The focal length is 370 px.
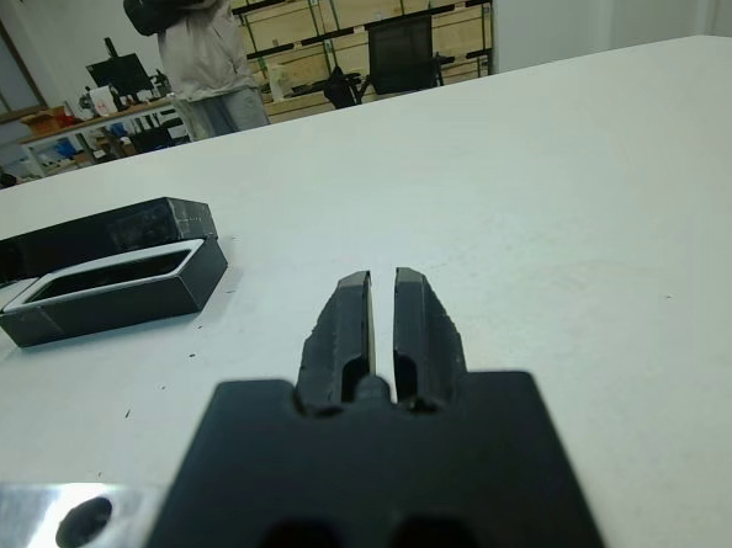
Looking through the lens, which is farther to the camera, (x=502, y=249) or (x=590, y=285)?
(x=502, y=249)

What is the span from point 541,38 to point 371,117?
2.381 metres

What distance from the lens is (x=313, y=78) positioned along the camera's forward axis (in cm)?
269.0

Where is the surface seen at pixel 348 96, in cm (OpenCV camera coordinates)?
(-11.4, -115.9, 247.2)

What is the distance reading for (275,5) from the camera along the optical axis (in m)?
2.523

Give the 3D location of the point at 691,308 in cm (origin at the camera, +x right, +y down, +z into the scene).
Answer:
(11.8, 1.2, 12.5)

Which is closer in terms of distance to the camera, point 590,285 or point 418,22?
point 590,285

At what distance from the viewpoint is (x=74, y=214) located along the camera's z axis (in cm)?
43.2

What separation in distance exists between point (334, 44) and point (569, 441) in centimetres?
298.7

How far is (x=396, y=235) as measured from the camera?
0.732ft

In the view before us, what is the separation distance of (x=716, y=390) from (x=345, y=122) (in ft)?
1.824

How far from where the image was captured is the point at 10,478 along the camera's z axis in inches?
4.84

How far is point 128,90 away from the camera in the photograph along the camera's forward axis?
3.076 m

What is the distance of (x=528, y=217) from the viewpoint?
0.210 m

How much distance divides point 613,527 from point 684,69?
577 mm

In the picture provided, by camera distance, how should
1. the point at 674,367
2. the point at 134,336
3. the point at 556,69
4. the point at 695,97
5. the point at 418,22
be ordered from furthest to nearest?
the point at 418,22
the point at 556,69
the point at 695,97
the point at 134,336
the point at 674,367

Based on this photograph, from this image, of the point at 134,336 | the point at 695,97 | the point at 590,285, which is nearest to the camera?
the point at 590,285

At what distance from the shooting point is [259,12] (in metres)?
2.545

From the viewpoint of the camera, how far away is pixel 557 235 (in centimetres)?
18.6

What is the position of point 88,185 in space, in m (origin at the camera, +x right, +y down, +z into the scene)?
(-0.410, -0.130, 0.563)

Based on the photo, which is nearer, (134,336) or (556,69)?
(134,336)

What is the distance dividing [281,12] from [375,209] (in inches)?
113.51

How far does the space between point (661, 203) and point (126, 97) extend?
378.6 centimetres
